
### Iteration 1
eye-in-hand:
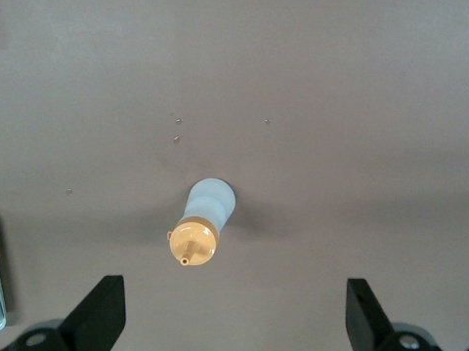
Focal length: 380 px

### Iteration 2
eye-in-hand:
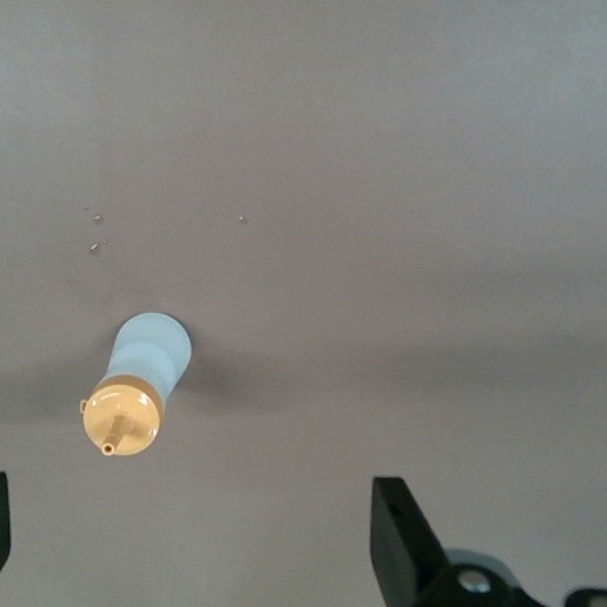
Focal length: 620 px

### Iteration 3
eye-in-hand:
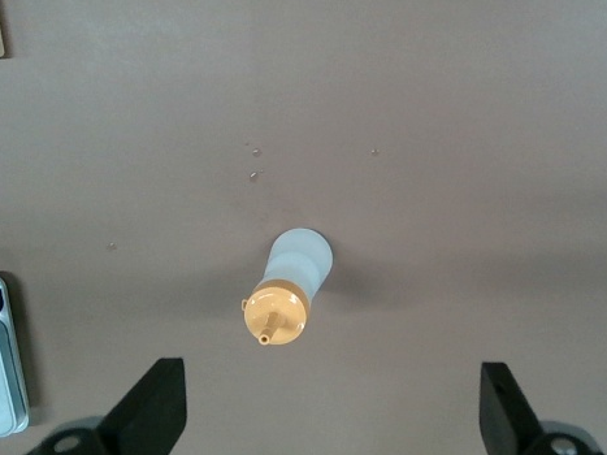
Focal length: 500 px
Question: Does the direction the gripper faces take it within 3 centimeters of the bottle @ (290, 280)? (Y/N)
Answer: N

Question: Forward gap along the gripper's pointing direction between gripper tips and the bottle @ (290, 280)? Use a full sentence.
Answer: Projected onto the approach axis, the distance from the fingertips to the bottle @ (290, 280) comes to 26.4 centimeters.

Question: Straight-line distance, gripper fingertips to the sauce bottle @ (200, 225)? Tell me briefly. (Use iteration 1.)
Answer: Distance from the fingertips to the sauce bottle @ (200, 225): 25.6 centimeters.

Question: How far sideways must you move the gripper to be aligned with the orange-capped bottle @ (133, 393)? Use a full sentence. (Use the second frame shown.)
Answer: The arm's lateral step to align the jaws with the orange-capped bottle @ (133, 393) is 5.5 centimeters to the left.

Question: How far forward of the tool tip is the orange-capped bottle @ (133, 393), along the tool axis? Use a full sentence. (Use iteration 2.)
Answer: Only counting the approach direction, the orange-capped bottle @ (133, 393) is forward of the fingertip plane by 24.1 centimeters.

